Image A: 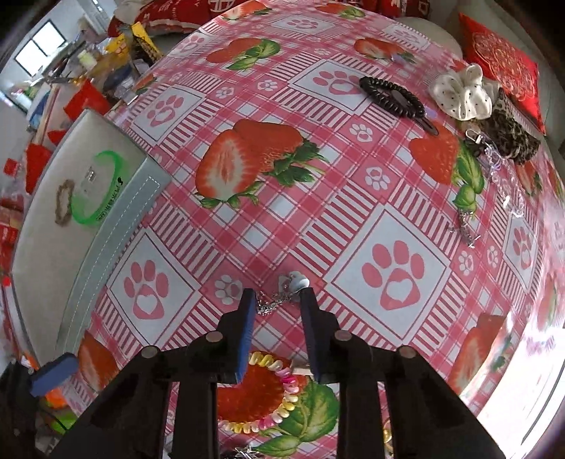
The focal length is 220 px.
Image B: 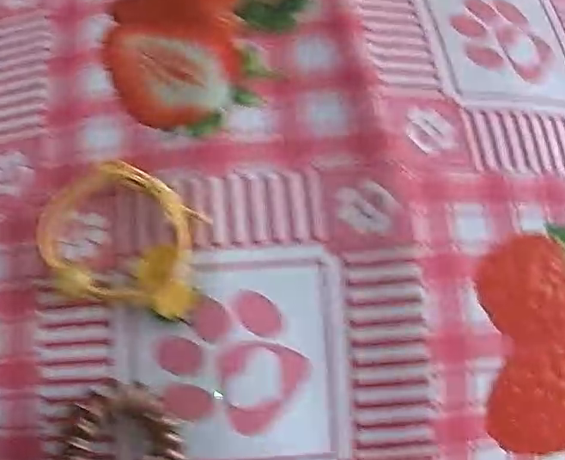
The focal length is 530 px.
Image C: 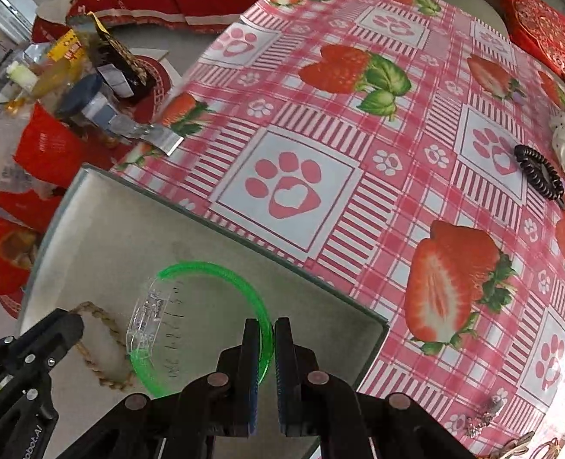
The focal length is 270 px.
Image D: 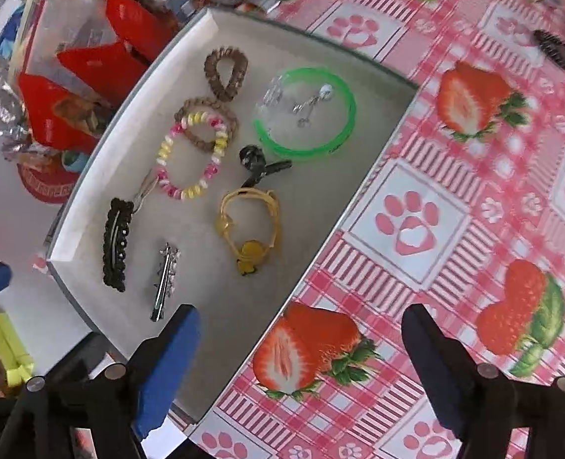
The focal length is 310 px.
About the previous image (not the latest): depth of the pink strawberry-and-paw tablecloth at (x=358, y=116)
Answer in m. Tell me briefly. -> That's 0.173 meters.
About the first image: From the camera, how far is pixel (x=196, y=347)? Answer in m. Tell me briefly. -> 0.071 meters or so.
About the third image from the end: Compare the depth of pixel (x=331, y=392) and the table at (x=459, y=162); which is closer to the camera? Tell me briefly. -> Going with pixel (x=331, y=392).
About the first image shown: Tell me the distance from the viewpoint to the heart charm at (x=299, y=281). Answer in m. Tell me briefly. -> It's 0.130 meters away.
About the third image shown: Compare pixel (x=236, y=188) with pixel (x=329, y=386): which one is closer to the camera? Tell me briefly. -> Pretty sure it's pixel (x=329, y=386).
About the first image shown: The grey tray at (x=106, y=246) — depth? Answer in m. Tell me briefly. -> Approximately 0.127 meters.
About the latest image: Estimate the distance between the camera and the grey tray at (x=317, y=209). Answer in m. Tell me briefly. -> I'd estimate 0.214 meters.
